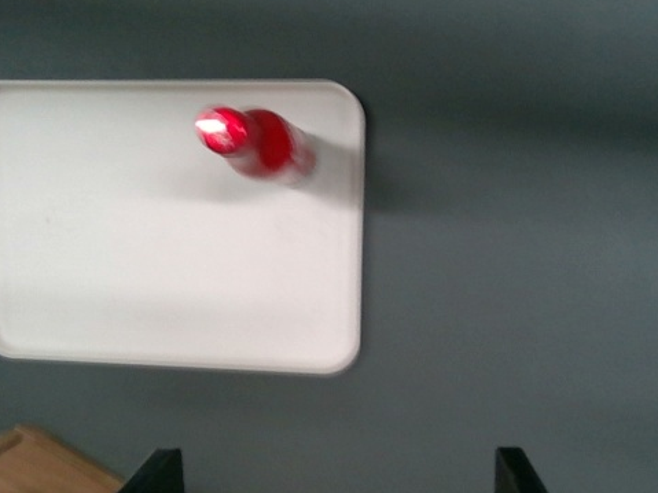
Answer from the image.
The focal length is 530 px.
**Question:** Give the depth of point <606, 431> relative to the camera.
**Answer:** Close to 47.9 cm.

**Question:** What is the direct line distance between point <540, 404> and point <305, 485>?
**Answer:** Somewhere around 24.7 cm.

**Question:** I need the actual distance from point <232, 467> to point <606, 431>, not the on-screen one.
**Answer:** That's roughly 37.1 cm.

